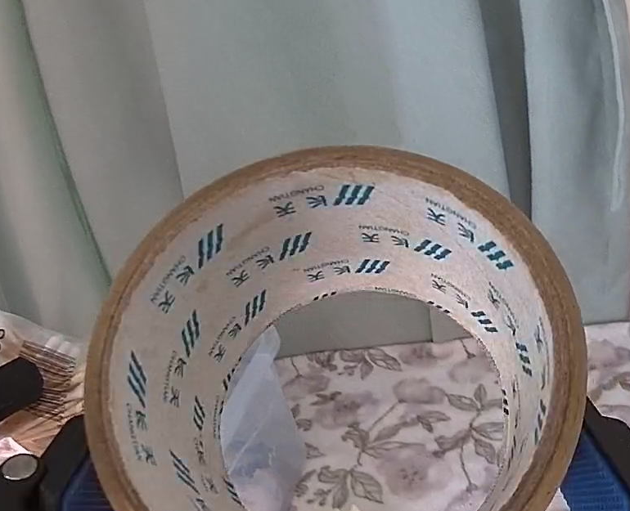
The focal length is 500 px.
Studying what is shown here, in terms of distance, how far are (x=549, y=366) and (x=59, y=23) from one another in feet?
1.84

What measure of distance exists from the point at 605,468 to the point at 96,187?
0.56m

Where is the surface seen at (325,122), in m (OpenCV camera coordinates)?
(0.009, -0.126, 0.464)

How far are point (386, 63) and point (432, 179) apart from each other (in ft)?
1.17

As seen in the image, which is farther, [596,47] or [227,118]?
[227,118]

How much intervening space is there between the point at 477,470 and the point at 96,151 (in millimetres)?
519

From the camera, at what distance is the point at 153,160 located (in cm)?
53.8

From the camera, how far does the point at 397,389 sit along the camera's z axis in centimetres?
56.9

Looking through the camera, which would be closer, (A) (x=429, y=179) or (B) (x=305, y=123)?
(A) (x=429, y=179)

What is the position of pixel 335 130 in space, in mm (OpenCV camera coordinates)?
(19, -119, 467)

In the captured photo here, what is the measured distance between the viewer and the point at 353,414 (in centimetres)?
55.5

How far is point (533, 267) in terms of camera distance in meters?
0.09

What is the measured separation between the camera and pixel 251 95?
0.46 m

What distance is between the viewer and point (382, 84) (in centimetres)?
43.1

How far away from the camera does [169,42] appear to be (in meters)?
0.44

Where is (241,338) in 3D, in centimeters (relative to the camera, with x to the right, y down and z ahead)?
(-1.9, 2.2, 13.0)

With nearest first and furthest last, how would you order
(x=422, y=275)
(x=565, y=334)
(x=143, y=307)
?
(x=565, y=334)
(x=143, y=307)
(x=422, y=275)

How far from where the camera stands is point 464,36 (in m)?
0.38

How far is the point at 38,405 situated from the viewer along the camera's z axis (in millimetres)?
183

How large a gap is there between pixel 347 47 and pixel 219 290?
36.2cm

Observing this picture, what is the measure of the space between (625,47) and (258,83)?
33.4 centimetres

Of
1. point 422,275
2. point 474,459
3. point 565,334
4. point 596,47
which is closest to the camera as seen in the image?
point 565,334

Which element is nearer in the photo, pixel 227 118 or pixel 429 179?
pixel 429 179
